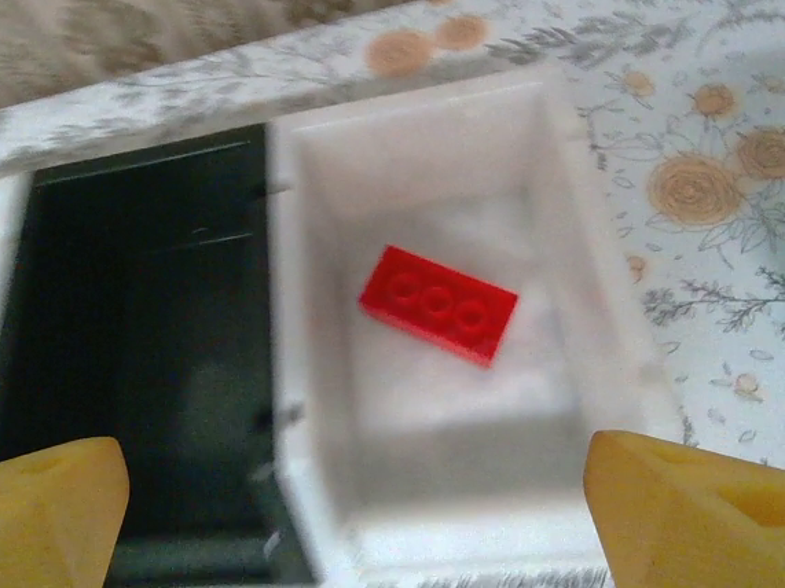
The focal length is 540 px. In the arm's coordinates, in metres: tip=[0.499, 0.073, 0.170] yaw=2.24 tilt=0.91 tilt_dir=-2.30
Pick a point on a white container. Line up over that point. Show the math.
White container: pixel (425, 465)
Spot straight below the gripper: (431, 495)
Offset right in the picture ≈ -0.001 m
Offset up in the picture ≈ 0.013 m
Picture right, in the arm's axes = (cos(yaw), sin(yaw)) = (cos(2.24), sin(2.24)) = (-0.620, 0.784)
Picture up, in the arm's axes = (-sin(yaw), cos(yaw)) = (-0.784, -0.620)
Move = offset right × picture right + offset up × picture up = -0.001 × (-0.620, 0.784) + 0.013 × (-0.784, -0.620) = (-0.010, -0.009) m
New position = tip + move = (0.499, 0.073) + (-0.010, -0.009) = (0.489, 0.064) m
Length of the move = √((-0.010)² + (-0.009)²) = 0.013 m
Lined up before moving (within 0.02 m)? 0.013 < 0.02, so yes
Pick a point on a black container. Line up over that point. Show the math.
Black container: pixel (135, 341)
Spot straight below the gripper: (431, 495)
Offset right in the picture ≈ -0.150 m
Offset up in the picture ≈ 0.078 m
Picture right, in the arm's axes = (cos(yaw), sin(yaw)) = (cos(2.24), sin(2.24)) = (-0.620, 0.784)
Picture up, in the arm's axes = (-sin(yaw), cos(yaw)) = (-0.784, -0.620)
Move = offset right × picture right + offset up × picture up = -0.150 × (-0.620, 0.784) + 0.078 × (-0.784, -0.620) = (0.032, -0.166) m
New position = tip + move = (0.499, 0.073) + (0.032, -0.166) = (0.531, -0.093) m
Length of the move = √(0.032² + (-0.166)²) = 0.169 m
Lined up before moving (within 0.02 m)? 0.169 ≥ 0.02, so no
